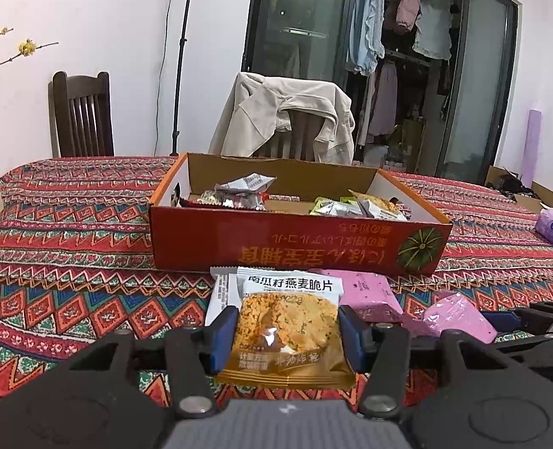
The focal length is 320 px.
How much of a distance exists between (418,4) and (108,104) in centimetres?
270.9

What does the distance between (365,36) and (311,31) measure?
692 millimetres

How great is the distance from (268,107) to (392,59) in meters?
2.647

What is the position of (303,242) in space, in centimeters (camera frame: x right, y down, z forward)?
(2.6, 1.7, 30.5)

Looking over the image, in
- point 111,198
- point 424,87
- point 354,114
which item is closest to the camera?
point 111,198

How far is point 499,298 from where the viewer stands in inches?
12.19

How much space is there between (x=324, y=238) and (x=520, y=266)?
358mm

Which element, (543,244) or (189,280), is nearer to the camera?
(189,280)

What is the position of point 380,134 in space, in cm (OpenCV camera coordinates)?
(120.4, -105.8, 343.5)

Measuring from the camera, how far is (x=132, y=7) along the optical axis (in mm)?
1080

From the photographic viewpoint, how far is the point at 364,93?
3077mm

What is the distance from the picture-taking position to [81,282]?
0.262 meters

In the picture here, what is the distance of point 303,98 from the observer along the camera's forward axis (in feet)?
3.961

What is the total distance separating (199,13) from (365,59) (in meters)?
1.486

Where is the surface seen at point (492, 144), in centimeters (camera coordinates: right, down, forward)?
(195.6, -75.4, 231.8)

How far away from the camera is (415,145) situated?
12.406 ft

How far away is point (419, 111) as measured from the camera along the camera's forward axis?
3703 millimetres

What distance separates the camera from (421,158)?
375.0 cm

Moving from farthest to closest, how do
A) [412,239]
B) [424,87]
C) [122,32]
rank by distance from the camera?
[424,87]
[122,32]
[412,239]

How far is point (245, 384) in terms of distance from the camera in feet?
0.407

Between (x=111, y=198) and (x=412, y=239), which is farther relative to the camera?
(x=111, y=198)

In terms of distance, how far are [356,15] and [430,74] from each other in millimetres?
1732

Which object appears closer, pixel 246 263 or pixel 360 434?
pixel 360 434
